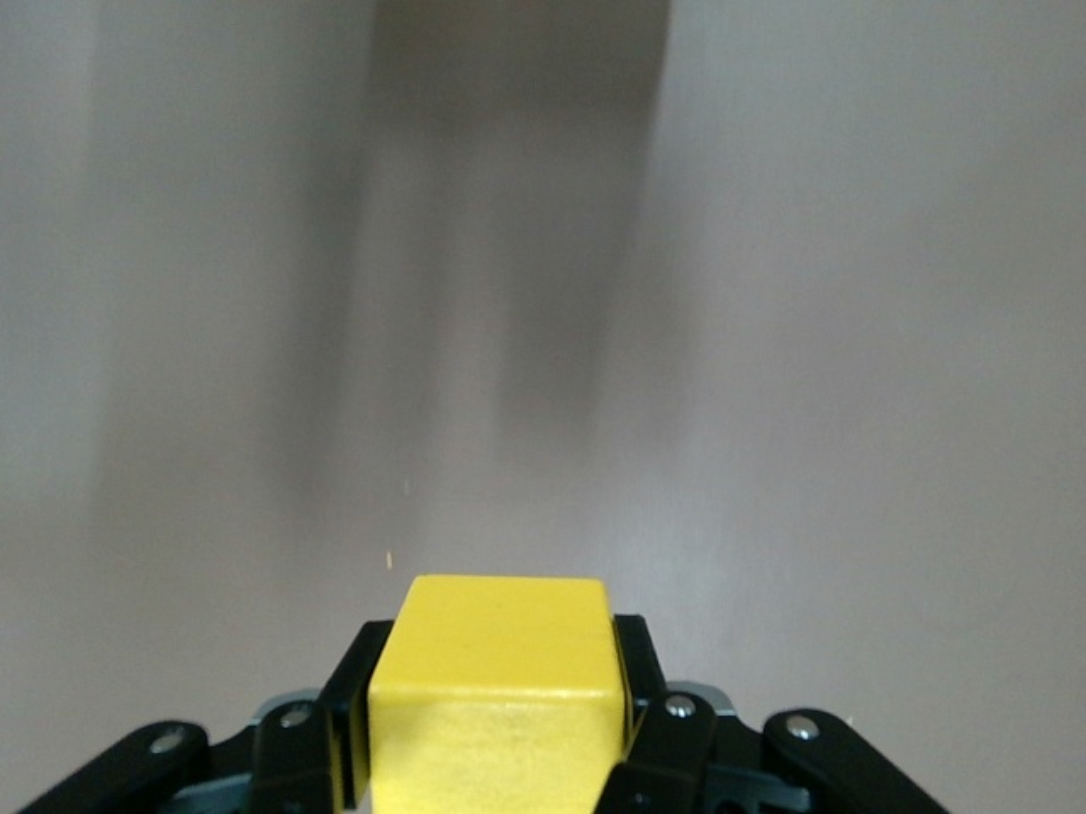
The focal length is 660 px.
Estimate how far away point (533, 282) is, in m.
0.37
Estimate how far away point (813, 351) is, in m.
0.35
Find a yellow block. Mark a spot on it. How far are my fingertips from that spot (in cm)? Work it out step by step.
Where the fingertips would meet: pixel (504, 648), depth ≈ 16.4 cm
Yellow block: pixel (496, 685), depth ≈ 12.2 cm
Forward = object depth − fingertip depth = 12.2 − 16.4 = -4.2 cm
Right of the fingertips ≈ 0.1 cm
Down from the fingertips ≈ -0.8 cm
Straight-line distance = √(forward² + right² + down²) = √((-4.2)² + 0.1² + (-0.8)²) = 4.3 cm
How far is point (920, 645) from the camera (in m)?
0.35
